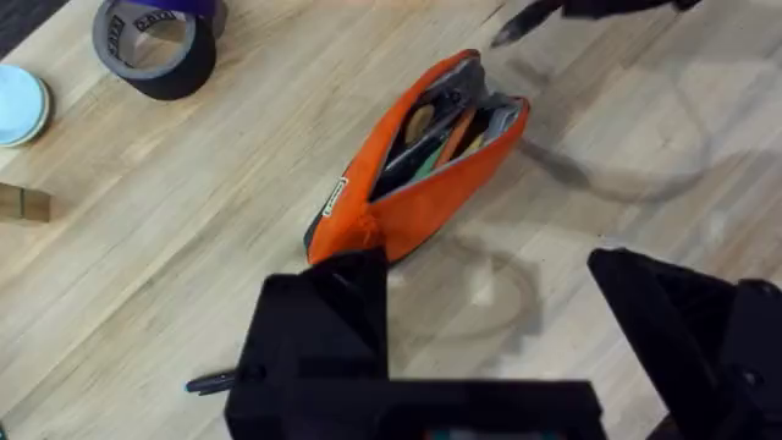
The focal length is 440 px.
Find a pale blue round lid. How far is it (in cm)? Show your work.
Position in the image: (18, 104)
Edge pixels: (26, 71), (26, 143)
Size in pixels = 143 - 71 = 72 px
Actual size: about 7.0 cm
Depth = focal length * actual size / size in pixels = 440 * 7.0 / 72 = 42.8 cm
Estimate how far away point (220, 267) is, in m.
0.421
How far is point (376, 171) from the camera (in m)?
0.334
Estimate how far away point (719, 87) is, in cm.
43.6
